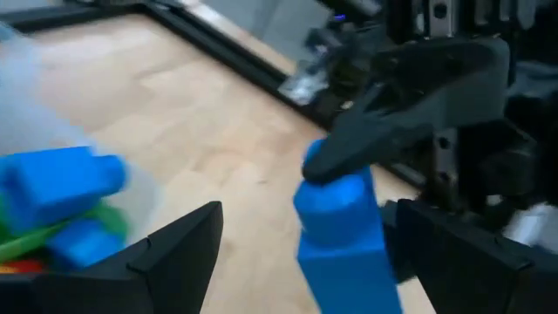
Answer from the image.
From the hand's current position, the small blue plastic block at (x=57, y=180) is to the left.
Along the gripper's pointing direction, the small blue plastic block at (x=57, y=180) lies ahead of the fingertips by 1.6 inches.
